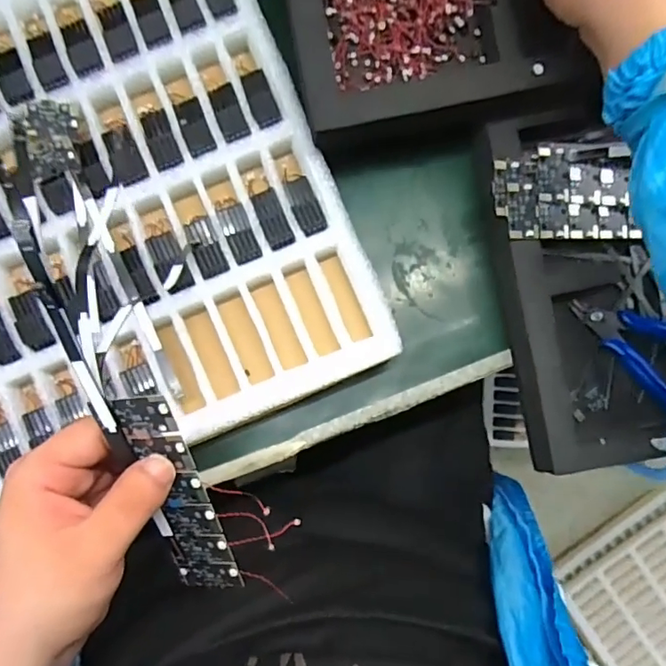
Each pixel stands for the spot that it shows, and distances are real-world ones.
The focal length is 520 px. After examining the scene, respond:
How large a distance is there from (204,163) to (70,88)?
0.105 metres

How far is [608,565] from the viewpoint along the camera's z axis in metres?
1.029

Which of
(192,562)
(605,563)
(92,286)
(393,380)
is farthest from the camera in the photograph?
(605,563)

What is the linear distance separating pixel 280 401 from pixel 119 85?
0.243m

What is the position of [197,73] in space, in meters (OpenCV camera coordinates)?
(-0.095, -0.174, 0.387)

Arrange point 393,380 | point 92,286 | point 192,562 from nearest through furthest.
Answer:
point 192,562 < point 92,286 < point 393,380

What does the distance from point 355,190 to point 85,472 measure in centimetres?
26.1

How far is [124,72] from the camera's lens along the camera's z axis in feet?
1.247

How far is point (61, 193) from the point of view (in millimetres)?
363

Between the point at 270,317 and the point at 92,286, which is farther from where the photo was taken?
the point at 270,317

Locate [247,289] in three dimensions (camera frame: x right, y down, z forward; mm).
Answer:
(-59, -26, 363)

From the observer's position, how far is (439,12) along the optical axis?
376 millimetres

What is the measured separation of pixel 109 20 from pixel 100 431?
303mm

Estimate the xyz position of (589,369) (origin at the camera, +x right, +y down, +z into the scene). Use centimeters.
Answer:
(18.1, 3.0, 38.3)

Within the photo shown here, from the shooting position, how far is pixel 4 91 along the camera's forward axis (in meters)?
0.372

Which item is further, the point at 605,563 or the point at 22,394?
the point at 605,563

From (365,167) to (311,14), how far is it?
0.313ft

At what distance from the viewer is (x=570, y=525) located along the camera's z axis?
1.111 meters

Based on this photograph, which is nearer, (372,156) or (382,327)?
(382,327)

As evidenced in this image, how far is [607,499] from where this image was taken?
1.102 metres

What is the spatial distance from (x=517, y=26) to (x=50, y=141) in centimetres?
30.8

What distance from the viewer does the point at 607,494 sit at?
1104 millimetres

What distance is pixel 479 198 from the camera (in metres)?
0.412
